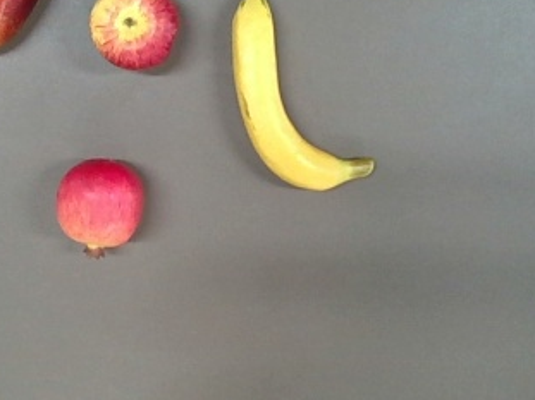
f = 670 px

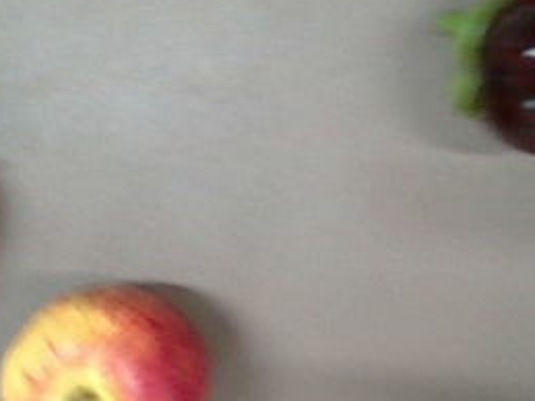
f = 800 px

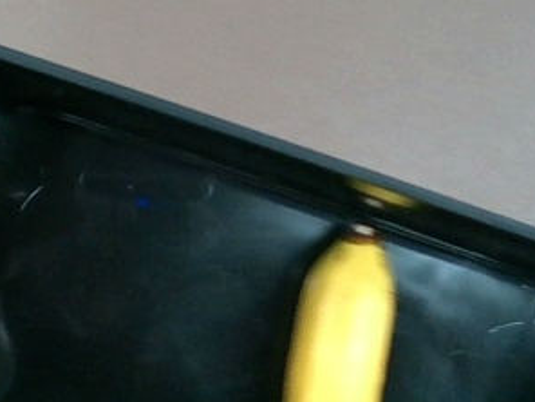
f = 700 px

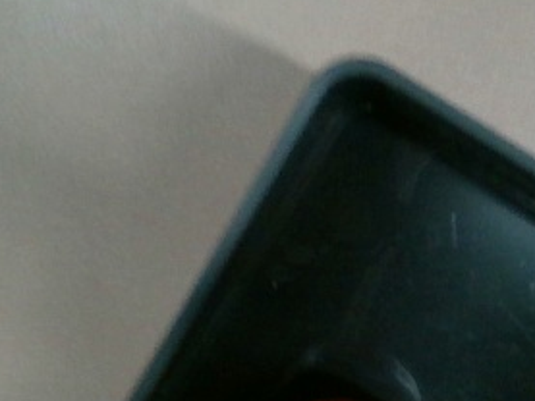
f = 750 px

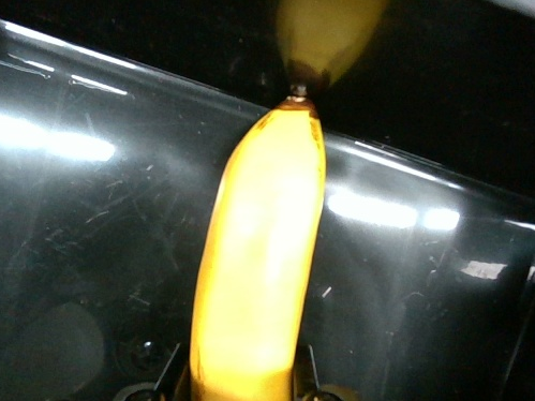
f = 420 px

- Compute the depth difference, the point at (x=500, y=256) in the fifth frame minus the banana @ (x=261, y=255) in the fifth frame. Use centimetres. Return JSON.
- {"result_cm": 4.6}
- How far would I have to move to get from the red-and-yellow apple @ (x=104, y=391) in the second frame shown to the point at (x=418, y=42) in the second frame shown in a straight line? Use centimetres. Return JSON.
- {"result_cm": 17.1}
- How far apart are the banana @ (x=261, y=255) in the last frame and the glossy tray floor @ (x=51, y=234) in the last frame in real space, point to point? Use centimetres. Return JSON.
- {"result_cm": 9.3}
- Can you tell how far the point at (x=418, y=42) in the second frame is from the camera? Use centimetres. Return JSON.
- {"result_cm": 30.6}
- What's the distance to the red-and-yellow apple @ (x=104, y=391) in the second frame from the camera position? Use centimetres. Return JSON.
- {"result_cm": 26.8}
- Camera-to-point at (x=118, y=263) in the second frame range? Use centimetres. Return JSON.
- {"result_cm": 33.0}
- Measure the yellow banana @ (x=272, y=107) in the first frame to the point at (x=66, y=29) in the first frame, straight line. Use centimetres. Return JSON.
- {"result_cm": 19.8}
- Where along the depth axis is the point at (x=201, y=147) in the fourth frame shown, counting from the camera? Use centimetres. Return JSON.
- {"result_cm": 29.2}
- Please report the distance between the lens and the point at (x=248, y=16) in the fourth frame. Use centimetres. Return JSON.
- {"result_cm": 28.3}
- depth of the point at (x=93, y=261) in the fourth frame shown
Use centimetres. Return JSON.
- {"result_cm": 30.3}
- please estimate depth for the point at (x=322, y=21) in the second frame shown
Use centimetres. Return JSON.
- {"result_cm": 31.1}
